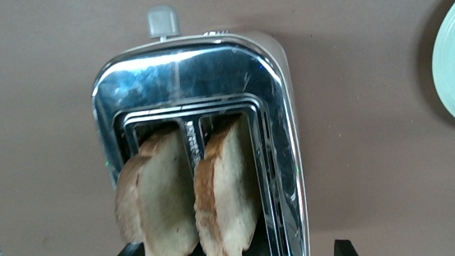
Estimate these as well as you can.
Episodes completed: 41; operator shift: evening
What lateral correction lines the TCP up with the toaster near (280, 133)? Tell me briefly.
2.4 cm right, approximately.

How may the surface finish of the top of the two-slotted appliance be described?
Smooth, shiny and reflective

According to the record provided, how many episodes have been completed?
41 episodes

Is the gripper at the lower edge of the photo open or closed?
The gripper is open.

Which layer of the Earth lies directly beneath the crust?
The mantle

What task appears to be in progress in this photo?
Toasting slices of bread

